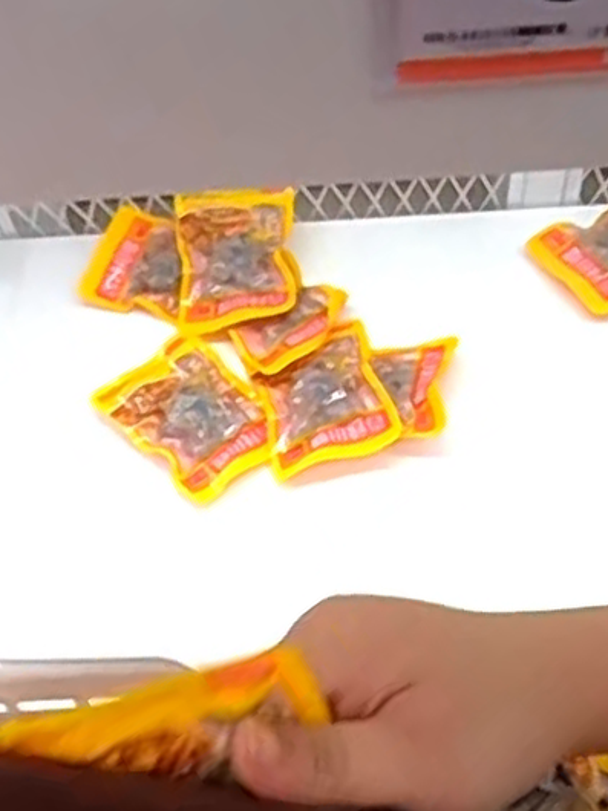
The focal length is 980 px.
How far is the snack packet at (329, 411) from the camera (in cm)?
63.7
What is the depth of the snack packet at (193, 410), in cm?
64.4
